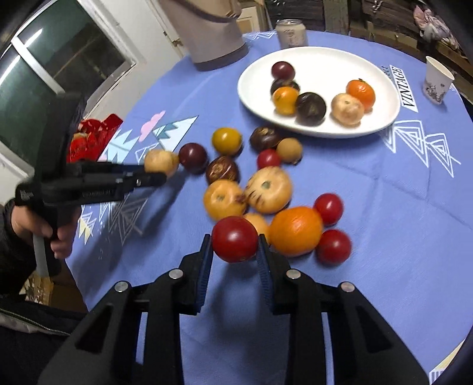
> Suppose the small red tomato near x=233, y=235 and the beige thermos jug were shifted, keeping their distances from the camera, so it looked straight through both. Which would be at the back, the small red tomato near x=233, y=235 or the beige thermos jug?
the beige thermos jug
> With focus locked on the small red tomato near x=233, y=235, does the beige thermos jug sit in front of the focus or behind the focus?
behind the focus
> If a loop walks image rows from top to bottom, which of the beige thermos jug or the small red tomato near x=233, y=235 does it hit last?
the small red tomato
